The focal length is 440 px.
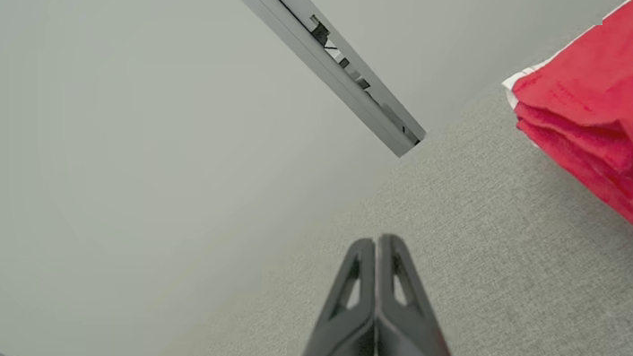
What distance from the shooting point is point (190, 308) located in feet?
3.156

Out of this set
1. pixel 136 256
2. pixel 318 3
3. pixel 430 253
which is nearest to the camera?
pixel 430 253

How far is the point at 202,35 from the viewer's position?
2.354 feet

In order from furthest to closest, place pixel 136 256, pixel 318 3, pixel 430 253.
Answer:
pixel 136 256
pixel 318 3
pixel 430 253

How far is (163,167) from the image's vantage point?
0.821 m

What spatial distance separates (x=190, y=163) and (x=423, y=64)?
435 millimetres

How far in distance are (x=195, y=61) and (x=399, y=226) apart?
1.676ft

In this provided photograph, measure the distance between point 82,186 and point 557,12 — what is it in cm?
83.7

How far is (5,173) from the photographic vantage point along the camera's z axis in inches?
32.77

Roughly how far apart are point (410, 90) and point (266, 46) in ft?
0.769

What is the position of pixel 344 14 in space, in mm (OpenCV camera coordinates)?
(44, -242, 676)

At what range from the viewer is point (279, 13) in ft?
2.280

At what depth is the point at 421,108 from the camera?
2.368 ft

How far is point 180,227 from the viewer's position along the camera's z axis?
875 millimetres

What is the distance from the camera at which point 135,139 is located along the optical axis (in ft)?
2.626

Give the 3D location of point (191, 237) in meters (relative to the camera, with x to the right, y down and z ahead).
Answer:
(-0.239, 0.116, 0.883)

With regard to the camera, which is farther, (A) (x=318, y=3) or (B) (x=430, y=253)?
(A) (x=318, y=3)

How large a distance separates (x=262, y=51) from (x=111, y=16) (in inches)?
8.81

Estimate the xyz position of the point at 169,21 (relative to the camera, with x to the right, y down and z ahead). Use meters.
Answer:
(-0.218, -0.234, 0.712)

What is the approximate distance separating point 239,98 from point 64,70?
0.272 m

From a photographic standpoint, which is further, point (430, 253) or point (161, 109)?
point (161, 109)

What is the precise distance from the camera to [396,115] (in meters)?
0.734
